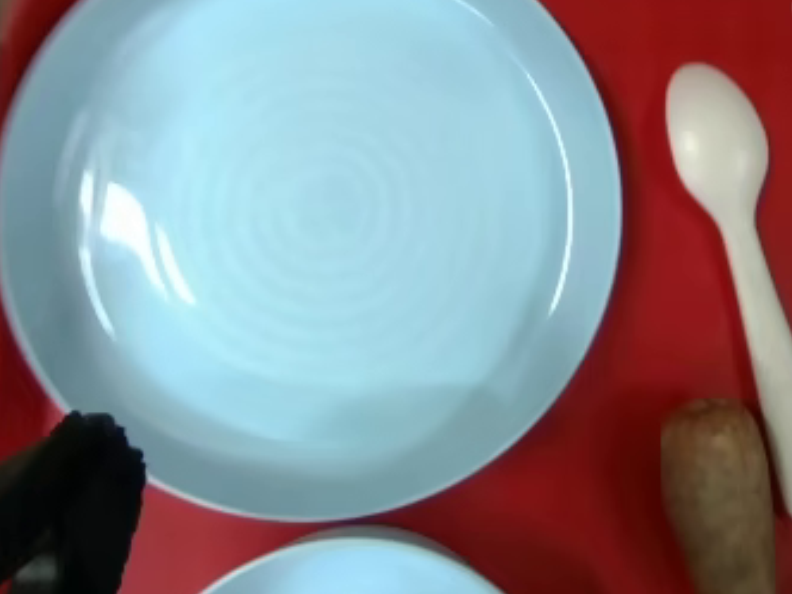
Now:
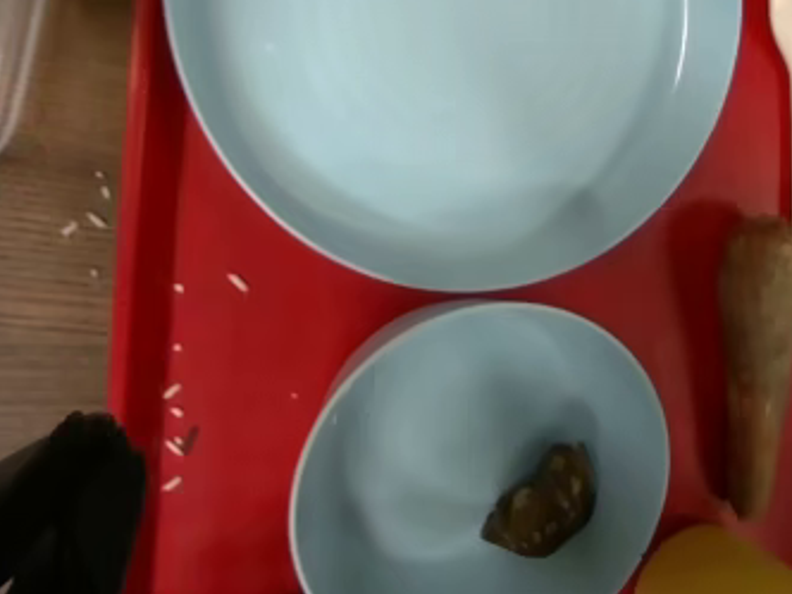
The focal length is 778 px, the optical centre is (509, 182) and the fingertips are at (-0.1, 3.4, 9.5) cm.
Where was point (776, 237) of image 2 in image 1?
[707, 426]
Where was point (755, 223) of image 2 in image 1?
[690, 407]
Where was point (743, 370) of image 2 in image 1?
out of view
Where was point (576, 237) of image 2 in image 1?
[467, 444]
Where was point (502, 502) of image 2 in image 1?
out of view
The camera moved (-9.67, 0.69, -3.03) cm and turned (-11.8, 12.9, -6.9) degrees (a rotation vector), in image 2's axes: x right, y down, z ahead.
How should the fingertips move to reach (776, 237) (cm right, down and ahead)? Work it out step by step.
In image 1: (707, 426)
Lens distortion: small
With the camera's turn undone = (707, 426) rotated by (11.8, -12.9, 6.9) degrees = (504, 264)
Shift in x = 504 - 776 = -272 px
Pixels from centre = 504 - 509 = -5 px
Depth = (focal length * move right - pixels from centre * move ahead) / shift = (778 * (-9.67) - (-5) * (-3.03)) / (-272) = (-7523.26 - 15.15) / (-272) = -7538.41 / (-272) = 27.7 cm
Right of the camera = (x - centre x) * depth / focal length = (776 - 509) * 27.7 / 778 = 9.5 cm
Down from the camera = (y - centre y) * depth / focal length = (237 - 182) * 27.7 / 778 = 2.0 cm
From the fingertips = (right, down, depth) - fingertips = (9.5, 2.0, 27.7) - (-0.1, 3.4, 9.5) = (9.6, -1.4, 18.2) cm
Between the fingers? no
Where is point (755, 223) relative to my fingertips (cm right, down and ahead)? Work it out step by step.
In image 1: (690, 407)
Lens distortion: small
With the camera's turn undone = (690, 407) rotated by (11.8, -12.9, 6.9) degrees = (491, 246)
Shift in x = 491 - 755 = -264 px
Pixels from centre = 491 - 509 = -18 px
Depth = (focal length * move right - pixels from centre * move ahead) / shift = (778 * (-9.67) - (-18) * (-3.03)) / (-264) = (-7523.26 - 54.54) / (-264) = -7577.8 / (-264) = 28.7 cm
Right of the camera = (x - centre x) * depth / focal length = (755 - 509) * 28.7 / 778 = 9.1 cm
Down from the camera = (y - centre y) * depth / focal length = (223 - 182) * 28.7 / 778 = 1.5 cm
From the fingertips = (right, down, depth) - fingertips = (9.1, 1.5, 28.7) - (-0.1, 3.4, 9.5) = (9.2, -1.9, 19.2) cm
Between the fingers? no
